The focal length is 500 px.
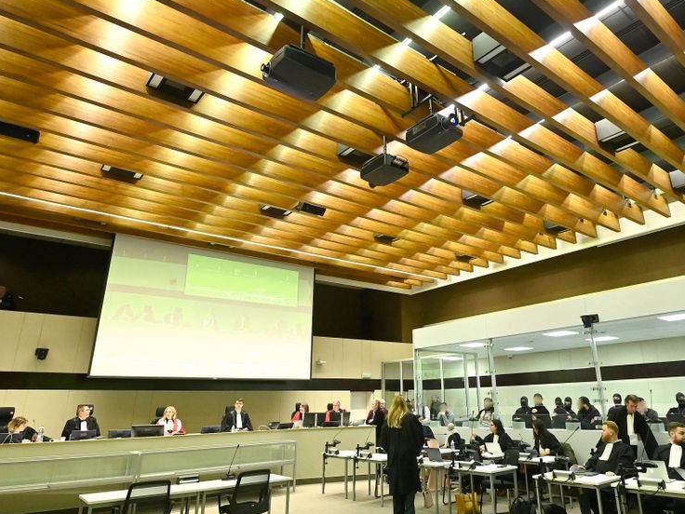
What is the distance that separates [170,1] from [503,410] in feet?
29.4

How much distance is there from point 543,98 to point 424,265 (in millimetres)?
7199

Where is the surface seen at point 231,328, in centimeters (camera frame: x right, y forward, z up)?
(-219, 1108, -145)

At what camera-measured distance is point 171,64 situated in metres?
4.98

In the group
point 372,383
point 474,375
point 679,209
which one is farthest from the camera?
point 372,383

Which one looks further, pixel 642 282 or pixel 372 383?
pixel 372 383

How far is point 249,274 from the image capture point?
11.6m

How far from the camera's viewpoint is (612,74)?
4.88m

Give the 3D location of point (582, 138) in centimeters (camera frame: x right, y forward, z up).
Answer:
(289, 552, 143)

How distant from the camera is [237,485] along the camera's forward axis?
5.79 m

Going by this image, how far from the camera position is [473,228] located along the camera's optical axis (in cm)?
907

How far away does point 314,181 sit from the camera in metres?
7.40

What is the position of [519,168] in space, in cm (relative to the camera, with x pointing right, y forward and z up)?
(240, 632, 120)

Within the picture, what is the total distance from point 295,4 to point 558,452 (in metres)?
7.03

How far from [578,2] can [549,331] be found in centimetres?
670

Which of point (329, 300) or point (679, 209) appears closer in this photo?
point (679, 209)

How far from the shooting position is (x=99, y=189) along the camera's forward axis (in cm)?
831

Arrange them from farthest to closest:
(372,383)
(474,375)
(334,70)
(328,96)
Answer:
(372,383) → (474,375) → (328,96) → (334,70)

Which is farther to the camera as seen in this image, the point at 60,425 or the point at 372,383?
the point at 372,383

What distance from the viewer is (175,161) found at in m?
7.09

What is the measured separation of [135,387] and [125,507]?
20.9 ft

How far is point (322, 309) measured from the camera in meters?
14.5

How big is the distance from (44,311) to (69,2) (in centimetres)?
885
